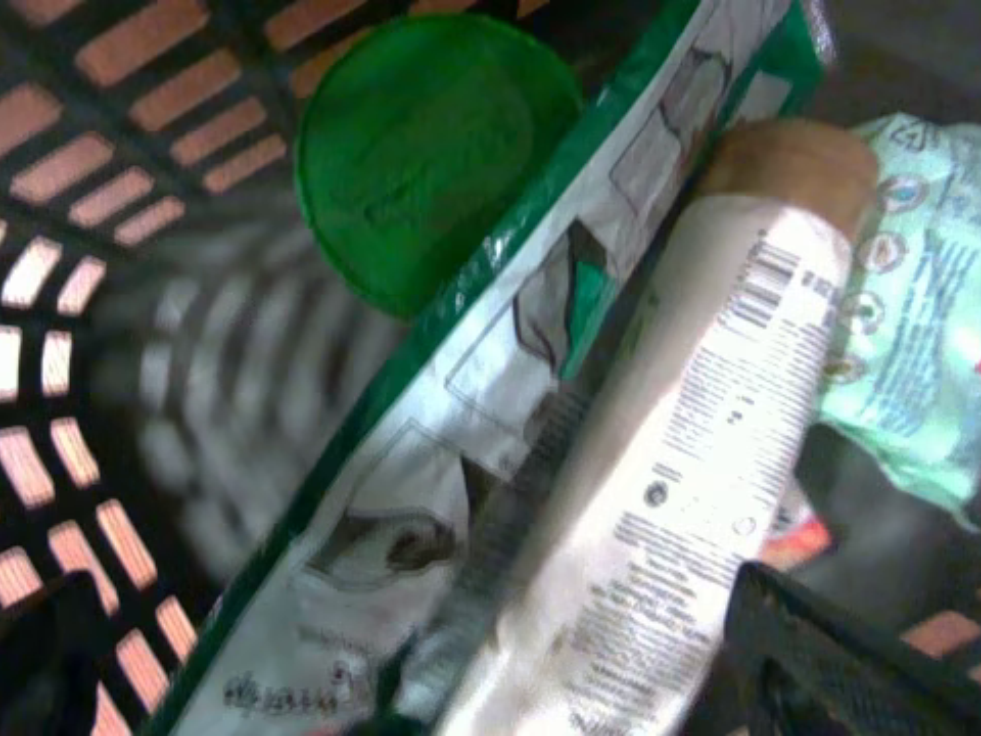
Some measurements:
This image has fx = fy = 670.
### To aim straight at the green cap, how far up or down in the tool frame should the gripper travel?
up 2.4 inches

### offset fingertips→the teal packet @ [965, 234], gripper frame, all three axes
right 6.2 inches; up 0.9 inches; forward 4.7 inches

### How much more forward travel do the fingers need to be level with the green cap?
3.1 inches

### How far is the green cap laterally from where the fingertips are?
right 0.2 inches

